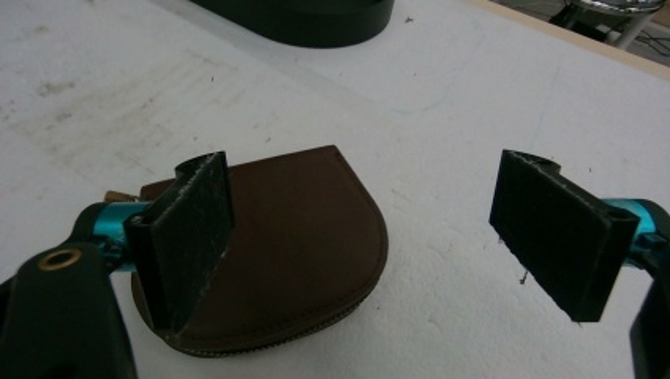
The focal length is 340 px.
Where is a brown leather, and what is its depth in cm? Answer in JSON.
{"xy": [304, 261], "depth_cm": 14.5}
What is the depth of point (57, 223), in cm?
17.0
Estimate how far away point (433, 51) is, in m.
0.296
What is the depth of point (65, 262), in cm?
6.3
